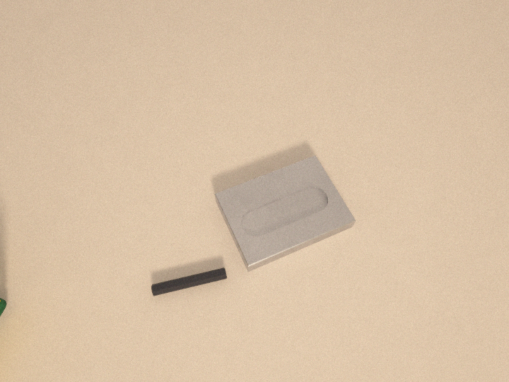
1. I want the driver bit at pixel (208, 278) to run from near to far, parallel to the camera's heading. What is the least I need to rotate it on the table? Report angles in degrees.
74
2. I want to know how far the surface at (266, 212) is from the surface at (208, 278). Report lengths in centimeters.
5
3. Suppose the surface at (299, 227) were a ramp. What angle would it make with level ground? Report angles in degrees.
0
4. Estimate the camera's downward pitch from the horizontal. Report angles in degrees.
61
